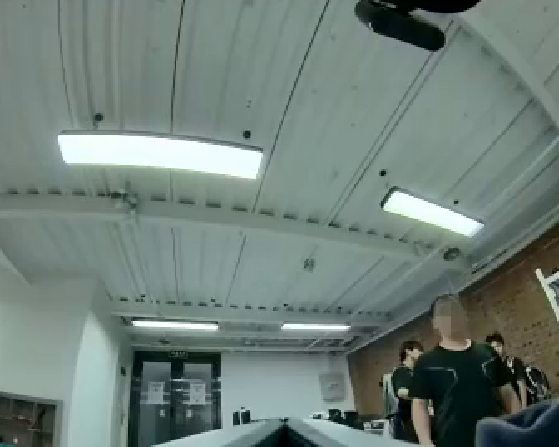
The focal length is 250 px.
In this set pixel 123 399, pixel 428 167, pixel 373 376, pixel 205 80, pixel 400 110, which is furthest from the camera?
pixel 373 376

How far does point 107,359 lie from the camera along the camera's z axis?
8.907 feet

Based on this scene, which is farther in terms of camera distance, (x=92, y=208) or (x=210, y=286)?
(x=210, y=286)

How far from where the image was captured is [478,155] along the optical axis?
1.959m

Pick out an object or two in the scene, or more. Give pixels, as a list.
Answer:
- brick wall (528, 284)

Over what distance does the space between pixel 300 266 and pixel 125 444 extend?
4.242 meters

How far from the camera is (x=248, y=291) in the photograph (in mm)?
3393

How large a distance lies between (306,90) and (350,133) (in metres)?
0.453

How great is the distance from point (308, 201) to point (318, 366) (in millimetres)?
3724

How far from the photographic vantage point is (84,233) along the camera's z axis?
2221mm

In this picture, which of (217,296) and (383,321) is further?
(383,321)

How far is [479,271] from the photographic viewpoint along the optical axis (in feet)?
9.476

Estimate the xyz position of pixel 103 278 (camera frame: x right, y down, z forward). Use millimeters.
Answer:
(-2254, 587, 2784)

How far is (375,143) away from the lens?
1.898 metres

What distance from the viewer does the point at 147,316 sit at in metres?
3.188

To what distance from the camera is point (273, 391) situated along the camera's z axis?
3.892m

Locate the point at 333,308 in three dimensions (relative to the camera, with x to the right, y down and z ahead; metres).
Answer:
(0.941, 1.425, 4.060)

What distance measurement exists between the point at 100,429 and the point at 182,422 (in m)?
1.657
